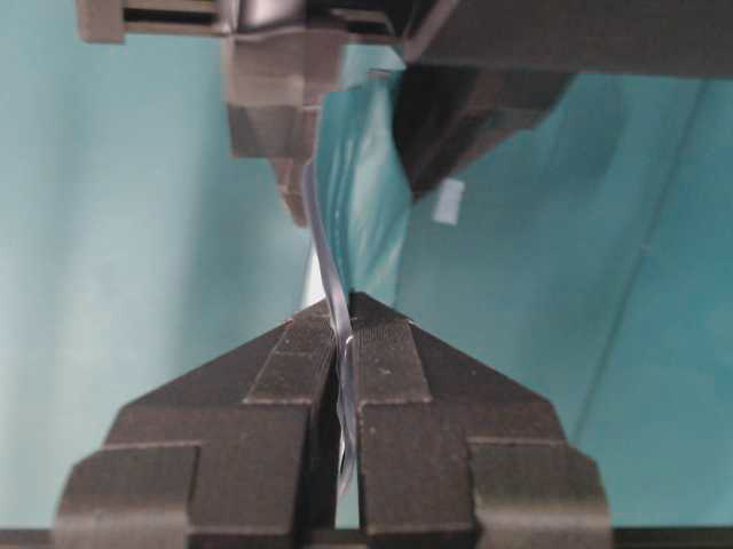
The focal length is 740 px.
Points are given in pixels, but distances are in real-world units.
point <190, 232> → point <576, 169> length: 159 mm
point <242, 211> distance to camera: 300 mm
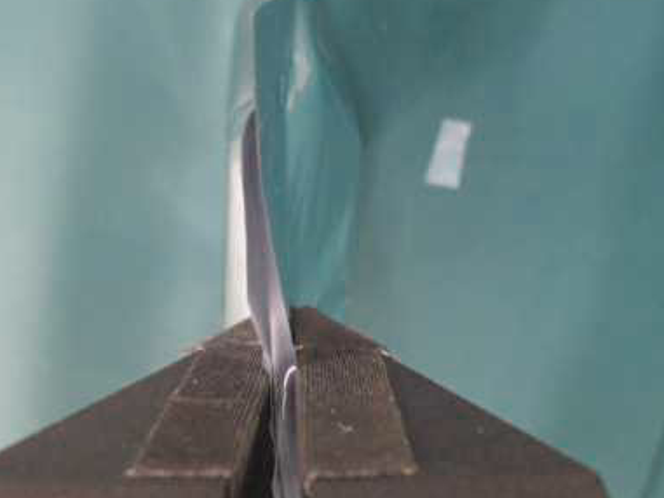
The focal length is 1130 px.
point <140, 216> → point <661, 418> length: 170 mm
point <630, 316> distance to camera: 335 mm
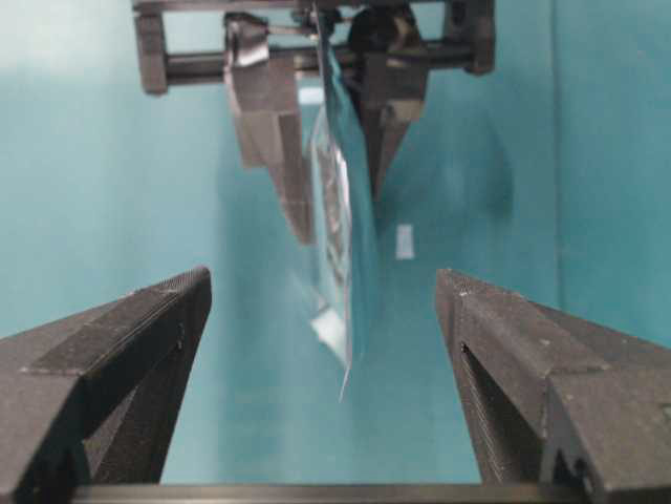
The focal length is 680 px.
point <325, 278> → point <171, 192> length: 143 mm
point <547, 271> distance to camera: 383 mm
